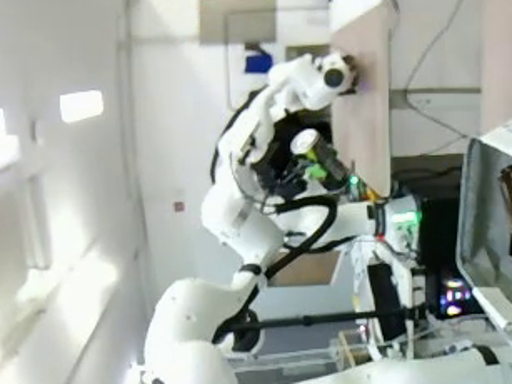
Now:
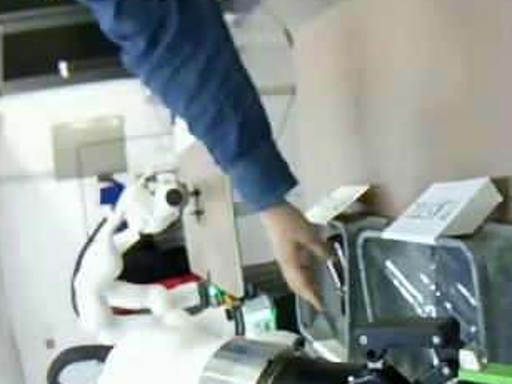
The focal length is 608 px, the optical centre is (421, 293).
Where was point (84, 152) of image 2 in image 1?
[231, 19]
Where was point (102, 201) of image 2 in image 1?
[247, 69]
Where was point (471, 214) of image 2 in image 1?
out of view
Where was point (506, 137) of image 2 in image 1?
out of view
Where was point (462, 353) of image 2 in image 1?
out of view
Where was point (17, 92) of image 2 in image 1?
out of view
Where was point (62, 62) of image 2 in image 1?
out of view
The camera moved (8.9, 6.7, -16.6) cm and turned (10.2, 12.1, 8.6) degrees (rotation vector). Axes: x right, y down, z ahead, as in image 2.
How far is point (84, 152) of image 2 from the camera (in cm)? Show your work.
Same point in image 1: (231, 19)
Lens distortion: too large to triangulate
Estimated depth ~ 533.6 cm
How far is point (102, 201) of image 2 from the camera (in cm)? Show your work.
Same point in image 1: (247, 69)
Lens distortion: too large to triangulate
Estimated depth ~ 546.8 cm
